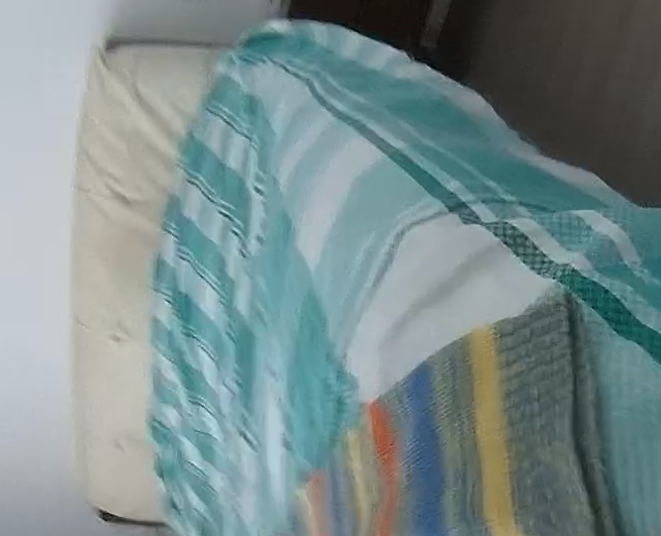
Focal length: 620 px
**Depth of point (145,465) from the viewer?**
1995 millimetres

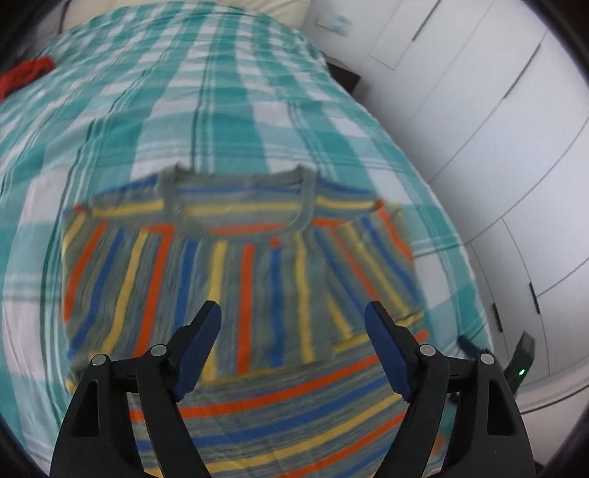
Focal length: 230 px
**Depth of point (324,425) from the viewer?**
154 millimetres

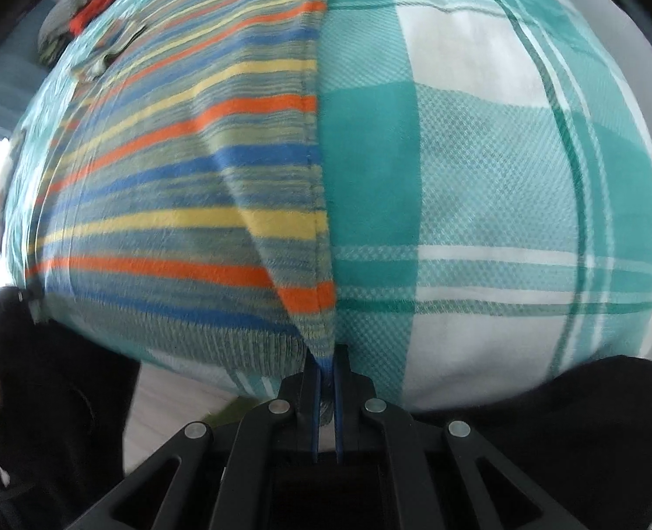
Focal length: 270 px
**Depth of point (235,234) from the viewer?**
96 millimetres

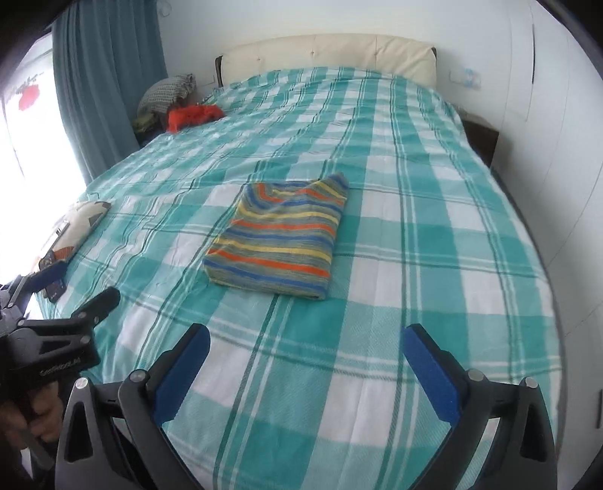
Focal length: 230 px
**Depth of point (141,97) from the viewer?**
1440 millimetres

